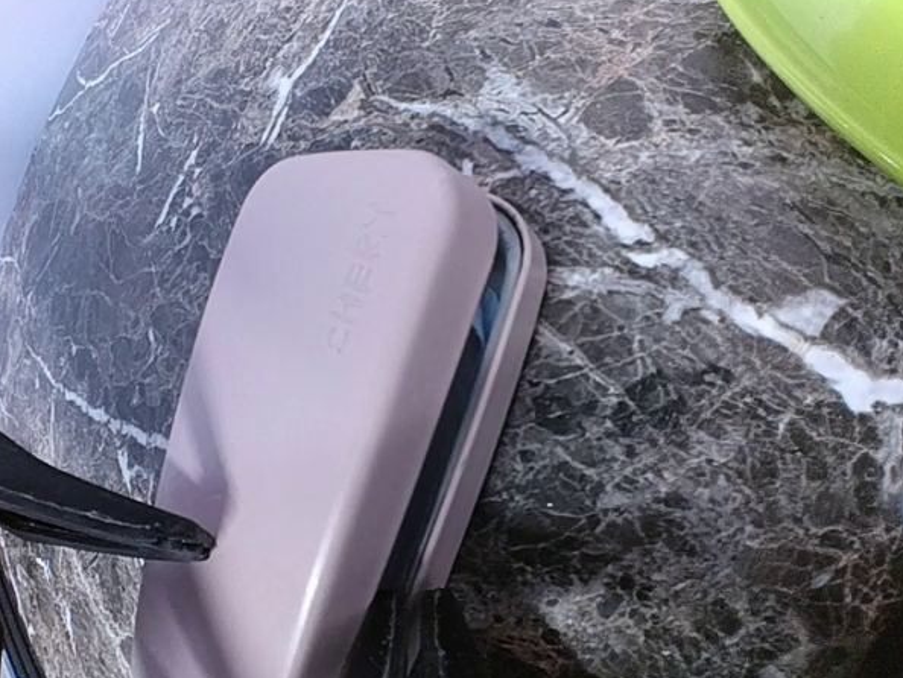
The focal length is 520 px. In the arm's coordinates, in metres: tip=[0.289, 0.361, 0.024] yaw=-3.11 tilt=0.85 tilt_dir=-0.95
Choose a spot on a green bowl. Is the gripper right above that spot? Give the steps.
Green bowl: at (832, 75)
Going straight down, the gripper lands at: (413, 610)
Offset right in the picture ≈ 0.092 m
Offset up in the picture ≈ 0.092 m
Picture right, in the arm's axes = (cos(yaw), sin(yaw)) = (cos(-3.11), sin(-3.11)) = (-1.000, -0.032)
Picture up, in the arm's axes = (-sin(yaw), cos(yaw)) = (0.032, -1.000)
Move = offset right * picture right + offset up * picture up = 0.092 * (-1.000, -0.032) + 0.092 * (0.032, -1.000) = (-0.089, -0.095) m
Target = tip + move = (0.289, 0.361) + (-0.089, -0.095) = (0.200, 0.266) m
Length of the move = sqrt((-0.089)^2 + (-0.095)^2) = 0.130 m
Lined up (within 0.02 m)? 0.130 >= 0.02, so no
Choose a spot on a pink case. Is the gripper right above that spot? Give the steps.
Pink case: at (356, 262)
Going straight down, the gripper lands at: (413, 610)
Offset right in the picture ≈ 0.003 m
Offset up in the picture ≈ 0.063 m
Picture right, in the arm's axes = (cos(yaw), sin(yaw)) = (cos(-3.11), sin(-3.11)) = (-1.000, -0.032)
Picture up, in the arm's axes = (-sin(yaw), cos(yaw)) = (0.032, -1.000)
Move = offset right * picture right + offset up * picture up = 0.003 * (-1.000, -0.032) + 0.063 * (0.032, -1.000) = (-0.001, -0.063) m
Target = tip + move = (0.289, 0.361) + (-0.001, -0.063) = (0.288, 0.298) m
Length of the move = sqrt((-0.001)^2 + (-0.063)^2) = 0.063 m
Lined up (within 0.02 m)? 0.063 >= 0.02, so no
